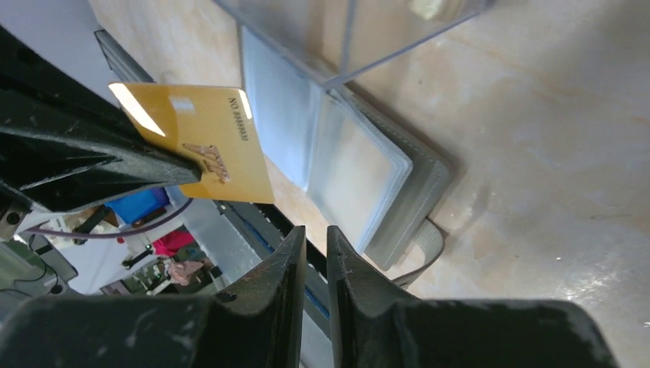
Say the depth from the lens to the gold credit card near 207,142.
15.0 cm
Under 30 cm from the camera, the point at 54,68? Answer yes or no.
yes
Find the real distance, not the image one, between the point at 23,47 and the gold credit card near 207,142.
8.3 cm
